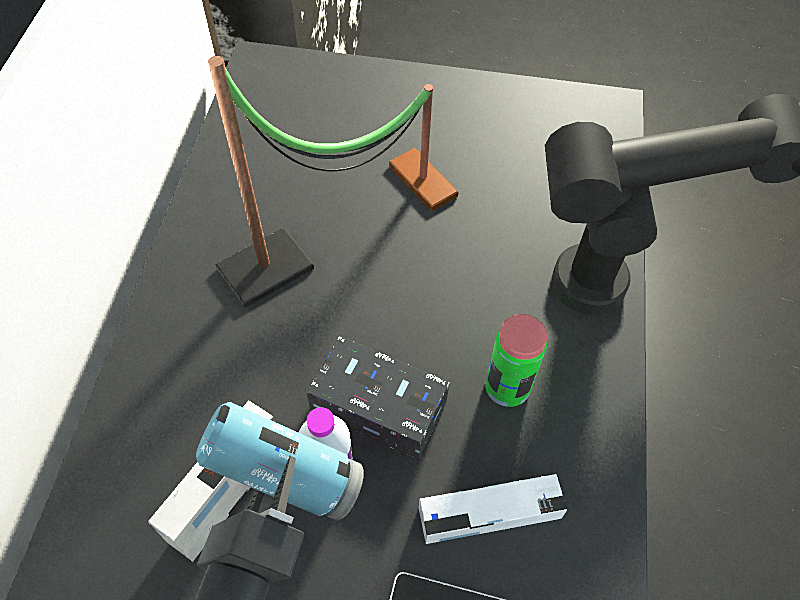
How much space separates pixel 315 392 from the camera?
981 mm

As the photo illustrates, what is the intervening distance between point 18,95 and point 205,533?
0.56m

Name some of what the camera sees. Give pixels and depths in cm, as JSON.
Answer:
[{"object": "box", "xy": [379, 396], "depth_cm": 98.0}]

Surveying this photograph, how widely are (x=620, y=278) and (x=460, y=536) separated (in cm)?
43.9

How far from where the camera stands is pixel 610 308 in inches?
43.64

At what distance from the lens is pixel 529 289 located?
3.743ft

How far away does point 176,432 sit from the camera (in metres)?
1.01

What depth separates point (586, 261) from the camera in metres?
1.06

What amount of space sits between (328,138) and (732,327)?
1156 millimetres

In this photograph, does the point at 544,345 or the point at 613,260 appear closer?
the point at 544,345

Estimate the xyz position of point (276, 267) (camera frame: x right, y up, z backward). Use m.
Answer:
(-0.183, 0.048, -1.137)

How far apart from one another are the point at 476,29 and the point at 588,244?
1625 mm

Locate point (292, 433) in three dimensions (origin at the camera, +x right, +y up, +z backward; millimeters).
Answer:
(-103, -128, -734)

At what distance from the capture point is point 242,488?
37.45 inches

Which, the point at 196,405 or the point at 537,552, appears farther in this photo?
the point at 196,405

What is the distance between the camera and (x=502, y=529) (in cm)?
95.0

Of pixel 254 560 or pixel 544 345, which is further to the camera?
pixel 544 345

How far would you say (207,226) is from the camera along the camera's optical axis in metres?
1.19
